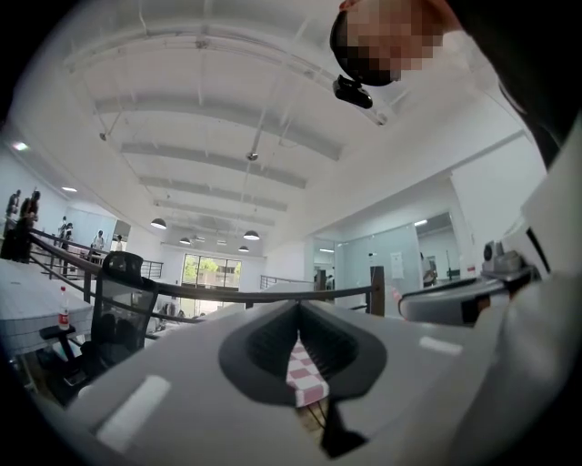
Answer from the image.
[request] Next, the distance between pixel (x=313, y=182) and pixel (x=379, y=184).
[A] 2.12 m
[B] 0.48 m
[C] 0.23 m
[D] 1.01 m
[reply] A
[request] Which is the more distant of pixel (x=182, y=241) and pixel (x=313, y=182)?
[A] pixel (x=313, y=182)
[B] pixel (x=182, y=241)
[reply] B
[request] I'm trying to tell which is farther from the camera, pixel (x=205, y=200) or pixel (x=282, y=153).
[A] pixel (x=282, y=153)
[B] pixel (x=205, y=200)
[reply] B
